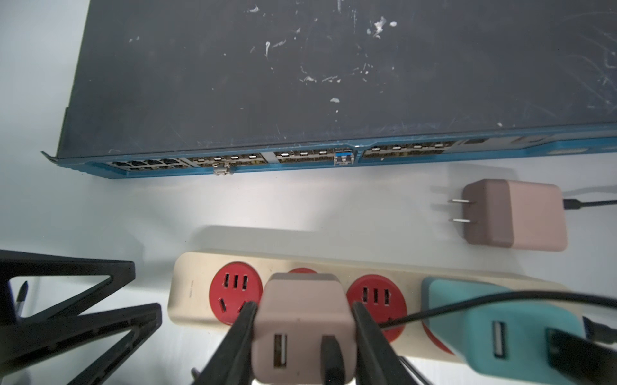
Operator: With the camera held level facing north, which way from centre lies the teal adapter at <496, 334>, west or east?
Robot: east
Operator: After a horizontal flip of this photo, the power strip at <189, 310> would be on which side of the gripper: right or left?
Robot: right
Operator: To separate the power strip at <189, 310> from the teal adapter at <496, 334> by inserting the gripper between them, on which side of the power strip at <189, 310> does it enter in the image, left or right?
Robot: right
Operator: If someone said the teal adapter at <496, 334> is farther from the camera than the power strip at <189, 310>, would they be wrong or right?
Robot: wrong
